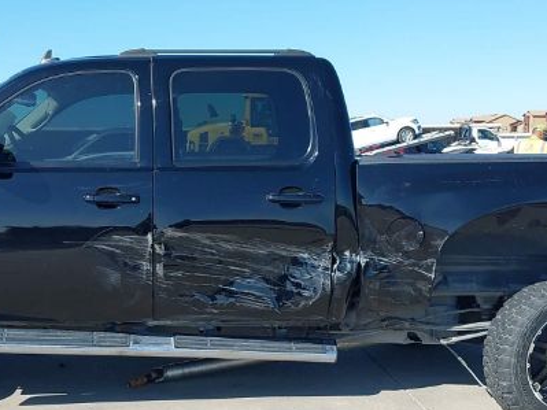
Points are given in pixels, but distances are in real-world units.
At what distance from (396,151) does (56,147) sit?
347 centimetres

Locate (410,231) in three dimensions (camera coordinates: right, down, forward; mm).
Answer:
(755, 149, 4641)

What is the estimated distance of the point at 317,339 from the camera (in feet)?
15.6

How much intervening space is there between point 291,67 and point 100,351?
1945 millimetres

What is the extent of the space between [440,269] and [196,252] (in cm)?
144

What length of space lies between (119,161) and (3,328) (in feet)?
3.84

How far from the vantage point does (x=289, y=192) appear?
4.56 m

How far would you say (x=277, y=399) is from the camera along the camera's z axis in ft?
16.6

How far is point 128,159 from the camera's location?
4.55 metres

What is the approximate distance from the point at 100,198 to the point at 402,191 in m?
1.67

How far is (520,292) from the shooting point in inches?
192

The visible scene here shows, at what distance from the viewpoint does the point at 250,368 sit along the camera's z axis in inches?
225

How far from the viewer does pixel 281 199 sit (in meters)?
4.54

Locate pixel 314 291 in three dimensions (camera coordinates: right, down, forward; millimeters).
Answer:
(228, 486, 4605)

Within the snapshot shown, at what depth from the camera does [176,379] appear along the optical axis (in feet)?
17.4

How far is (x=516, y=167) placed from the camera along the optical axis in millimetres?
4767

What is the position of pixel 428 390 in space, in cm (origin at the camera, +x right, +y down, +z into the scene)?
(100, 121, 538)

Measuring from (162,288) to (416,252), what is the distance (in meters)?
1.43
